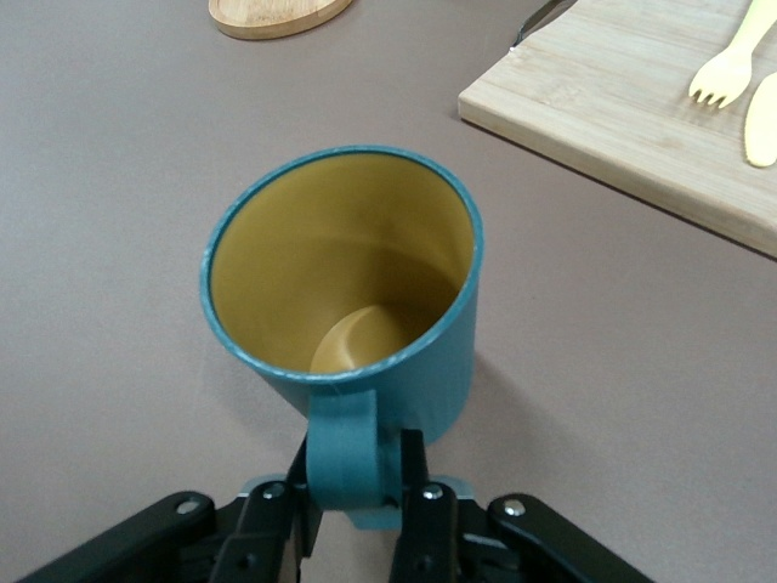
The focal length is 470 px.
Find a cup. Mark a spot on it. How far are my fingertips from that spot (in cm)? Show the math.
Where the fingertips would meet: pixel (362, 474), depth ~ 16.4 cm
Cup: pixel (341, 266), depth ~ 19.2 cm
Forward = object depth - fingertip depth = 19.2 - 16.4 = 2.8 cm
Right of the fingertips ~ -1.0 cm
Down from the fingertips ~ -7.5 cm
Straight-line distance = sqrt(forward**2 + right**2 + down**2) = sqrt(2.8**2 + (-1.0)**2 + (-7.5)**2) = 8.1 cm
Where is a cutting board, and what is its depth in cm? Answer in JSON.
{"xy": [589, 94], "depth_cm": 27.6}
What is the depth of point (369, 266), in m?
0.196
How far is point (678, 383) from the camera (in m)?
0.196
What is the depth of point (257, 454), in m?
0.205
